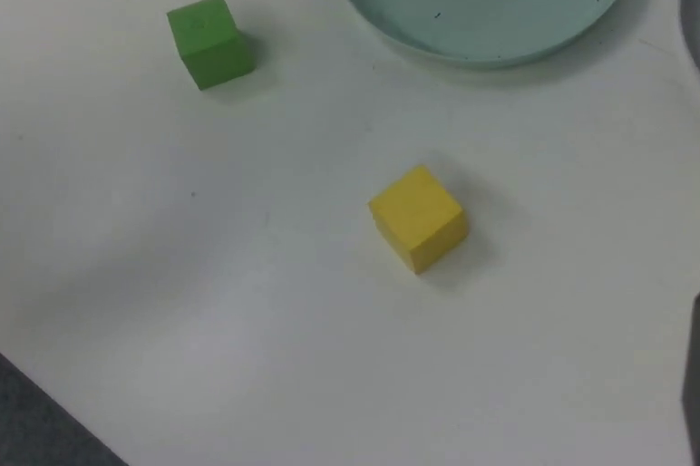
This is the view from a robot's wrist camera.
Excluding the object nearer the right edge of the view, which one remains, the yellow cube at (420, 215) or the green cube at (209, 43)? the green cube
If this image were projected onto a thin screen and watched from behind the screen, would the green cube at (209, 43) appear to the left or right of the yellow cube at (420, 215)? right
